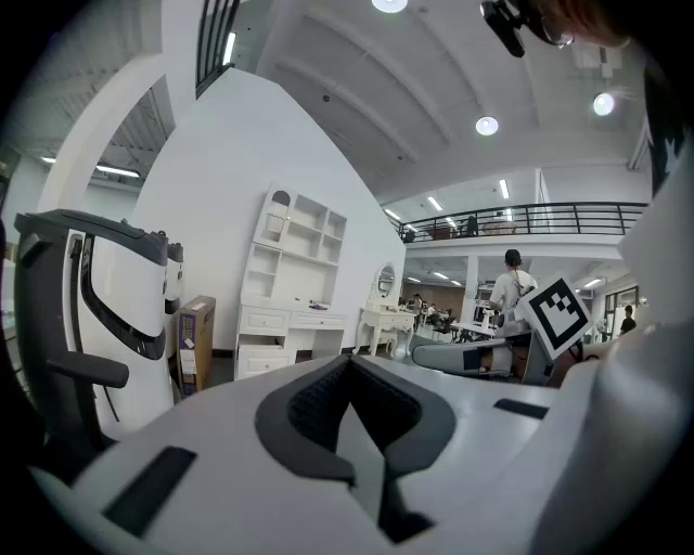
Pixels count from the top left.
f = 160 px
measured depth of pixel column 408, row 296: 6.66 m.
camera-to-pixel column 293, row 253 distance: 1.63 m.
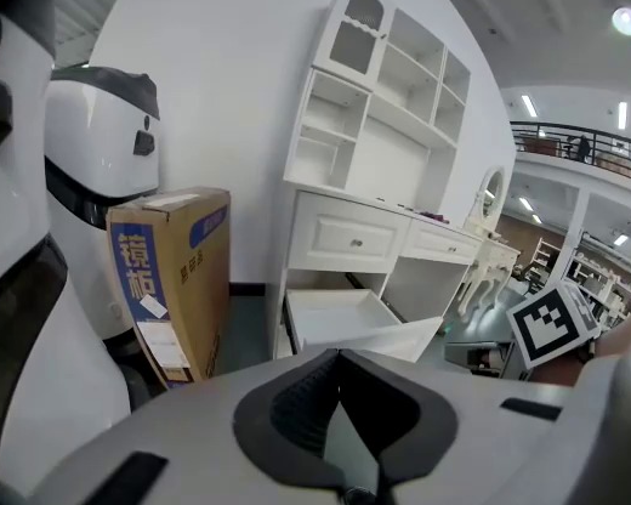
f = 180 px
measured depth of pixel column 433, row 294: 1.01 m.
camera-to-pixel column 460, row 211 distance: 1.43 m.
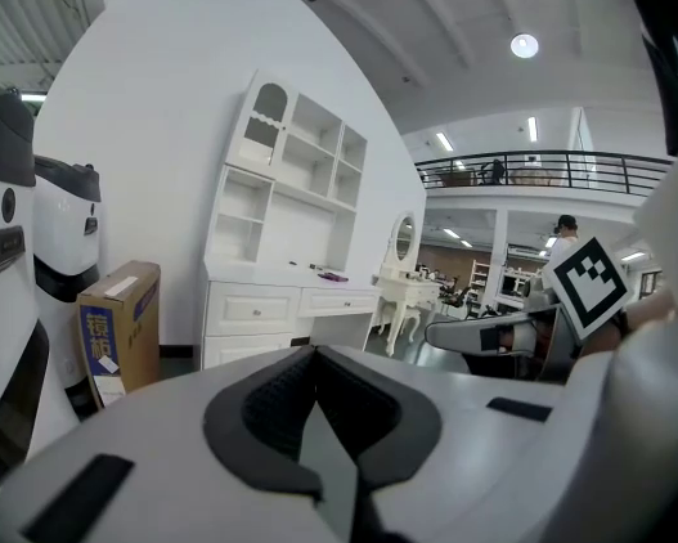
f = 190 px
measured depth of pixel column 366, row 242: 1.95 m.
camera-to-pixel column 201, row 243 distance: 0.97 m.
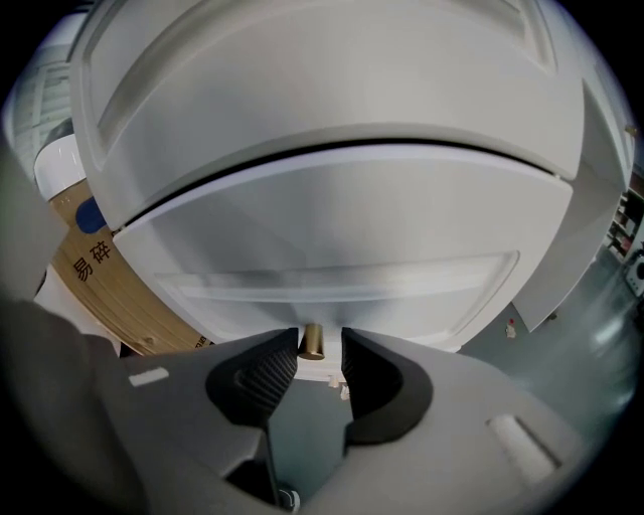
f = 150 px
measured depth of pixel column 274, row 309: 0.11 m.
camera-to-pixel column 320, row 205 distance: 0.06 m.
